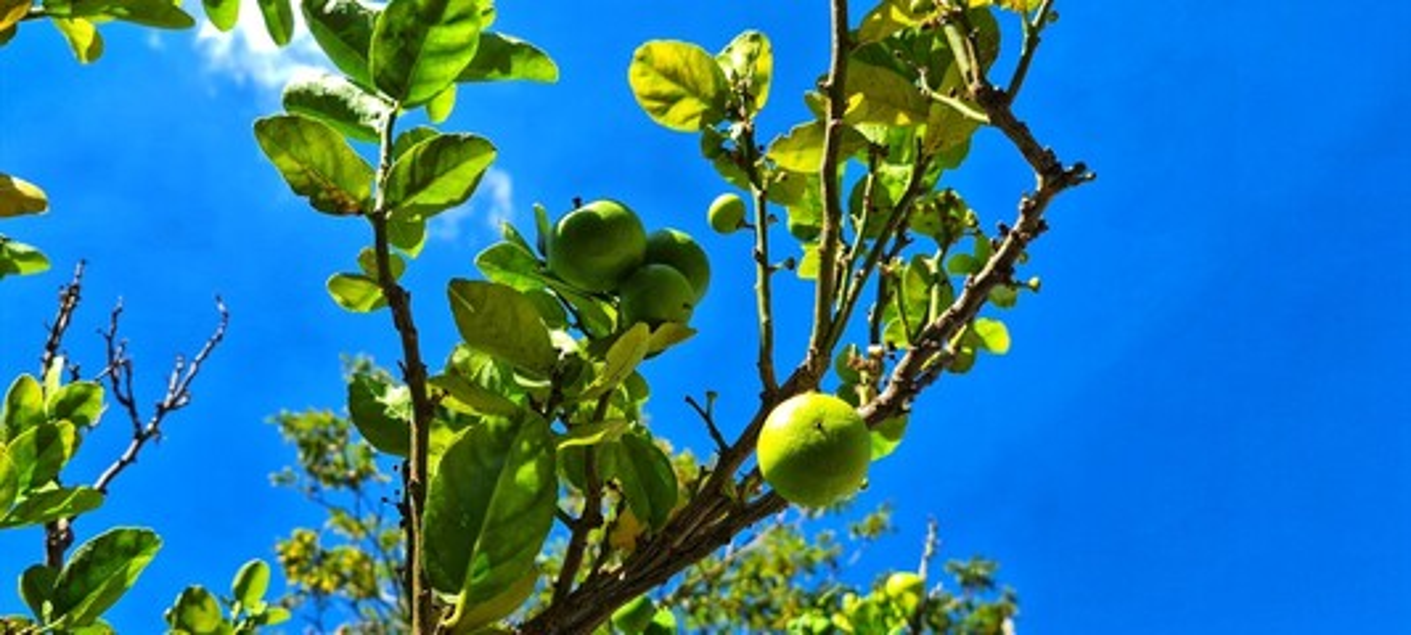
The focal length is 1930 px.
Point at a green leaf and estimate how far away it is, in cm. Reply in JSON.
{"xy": [491, 506], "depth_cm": 73.0}
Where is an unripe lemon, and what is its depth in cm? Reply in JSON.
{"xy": [814, 451], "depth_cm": 79.4}
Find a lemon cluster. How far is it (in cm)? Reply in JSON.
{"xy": [631, 263], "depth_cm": 91.0}
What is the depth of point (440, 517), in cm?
73.1
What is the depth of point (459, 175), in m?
0.758
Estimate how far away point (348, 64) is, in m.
0.824
